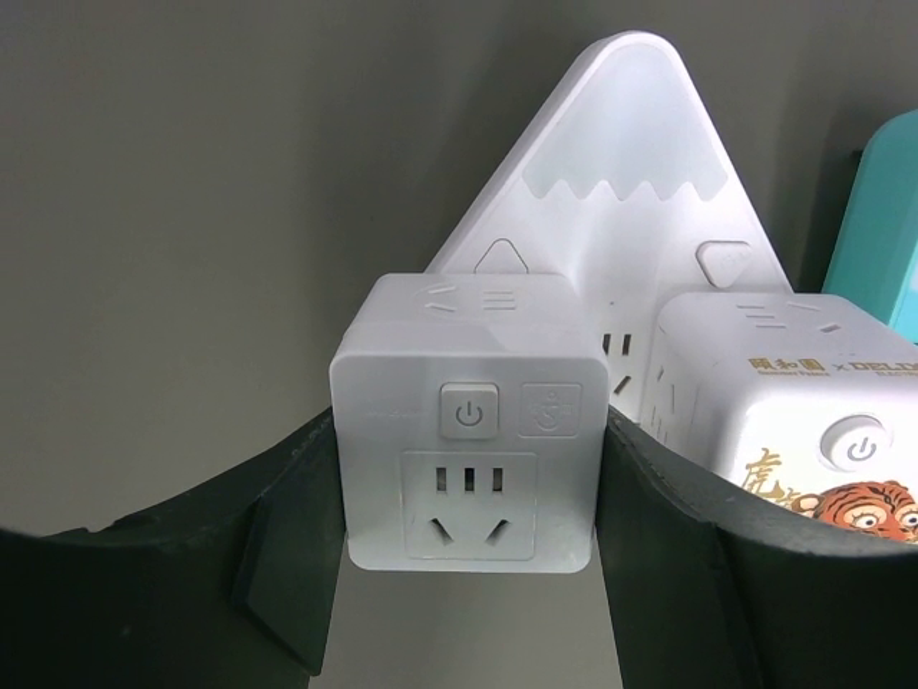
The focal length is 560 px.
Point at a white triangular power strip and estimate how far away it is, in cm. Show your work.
Position in the image: (617, 194)
Edges: (521, 137), (731, 290)
Apparent size = sqrt((731 - 521)**2 + (290 - 137)**2) = 260 px
True size ~ 8.2 cm
Depth = focal length * true size / apparent size = 560 * 8.2 / 260 = 17.7 cm
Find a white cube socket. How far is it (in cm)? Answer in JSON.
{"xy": [469, 379], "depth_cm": 11.6}
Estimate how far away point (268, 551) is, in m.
0.085
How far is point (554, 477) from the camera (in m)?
0.124
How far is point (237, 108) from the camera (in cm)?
18.8
